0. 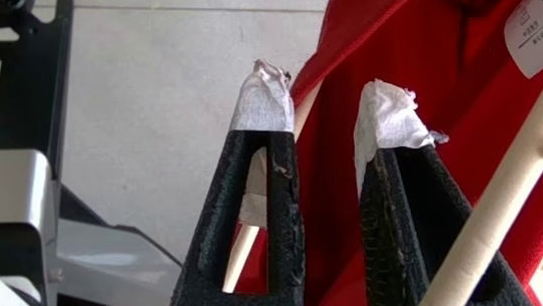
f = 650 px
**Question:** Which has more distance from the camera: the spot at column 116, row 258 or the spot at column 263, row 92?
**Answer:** I think the spot at column 116, row 258.

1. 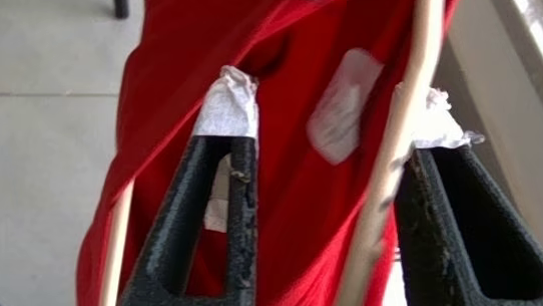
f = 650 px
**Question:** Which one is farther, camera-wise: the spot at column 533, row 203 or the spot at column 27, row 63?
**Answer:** The spot at column 27, row 63 is further.

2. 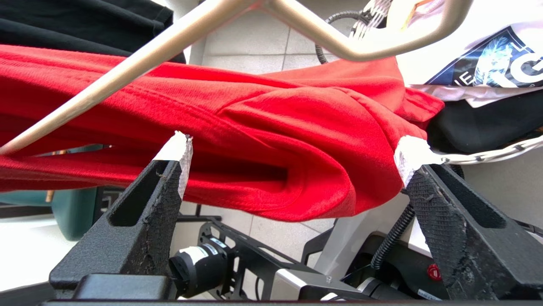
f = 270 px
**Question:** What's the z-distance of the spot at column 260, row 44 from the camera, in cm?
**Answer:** The depth is 121.4cm.

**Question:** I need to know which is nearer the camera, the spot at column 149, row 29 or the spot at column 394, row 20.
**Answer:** The spot at column 394, row 20 is nearer the lens.

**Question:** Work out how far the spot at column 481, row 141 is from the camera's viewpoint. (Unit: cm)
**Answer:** Somewhere near 39.6cm.

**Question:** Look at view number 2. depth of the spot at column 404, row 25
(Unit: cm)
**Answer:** 46.2cm.

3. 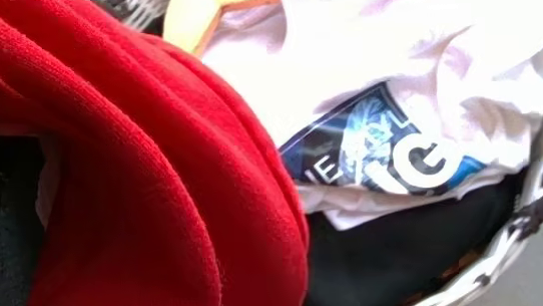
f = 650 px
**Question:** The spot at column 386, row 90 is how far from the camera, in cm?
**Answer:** Close to 46.8cm.

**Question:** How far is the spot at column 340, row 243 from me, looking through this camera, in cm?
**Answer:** Around 46.4cm.

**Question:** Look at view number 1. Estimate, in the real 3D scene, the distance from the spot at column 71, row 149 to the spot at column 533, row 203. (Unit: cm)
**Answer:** Around 75.1cm.

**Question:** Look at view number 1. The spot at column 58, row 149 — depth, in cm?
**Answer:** Its depth is about 108.2cm.

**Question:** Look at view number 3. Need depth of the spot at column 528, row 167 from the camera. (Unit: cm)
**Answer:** Roughly 45.3cm.

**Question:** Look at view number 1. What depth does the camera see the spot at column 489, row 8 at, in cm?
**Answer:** It's 111.2cm away.

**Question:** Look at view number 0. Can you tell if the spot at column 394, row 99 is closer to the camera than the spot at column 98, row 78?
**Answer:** Yes

